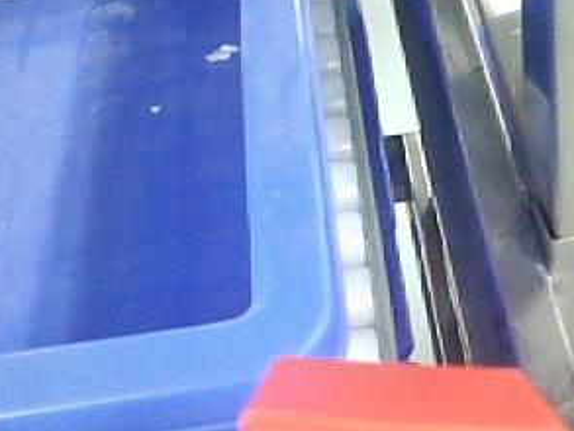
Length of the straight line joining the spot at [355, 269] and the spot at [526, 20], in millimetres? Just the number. 139
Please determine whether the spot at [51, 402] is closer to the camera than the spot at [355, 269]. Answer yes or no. yes
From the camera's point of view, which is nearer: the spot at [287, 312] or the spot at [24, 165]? spot at [287, 312]
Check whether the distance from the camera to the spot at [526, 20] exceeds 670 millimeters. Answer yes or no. no
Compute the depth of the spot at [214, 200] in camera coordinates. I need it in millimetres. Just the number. 484
